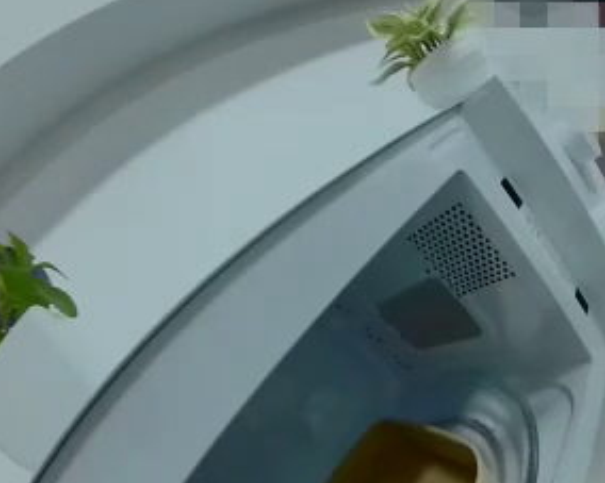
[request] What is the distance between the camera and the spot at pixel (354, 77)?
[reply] The depth is 0.717 m.
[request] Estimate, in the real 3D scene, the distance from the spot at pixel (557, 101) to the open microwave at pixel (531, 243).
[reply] I'd say 0.137 m.
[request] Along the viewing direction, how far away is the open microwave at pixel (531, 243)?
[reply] Roughly 0.172 m from the viewpoint.
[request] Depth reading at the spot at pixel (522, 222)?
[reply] Somewhere near 0.177 m.
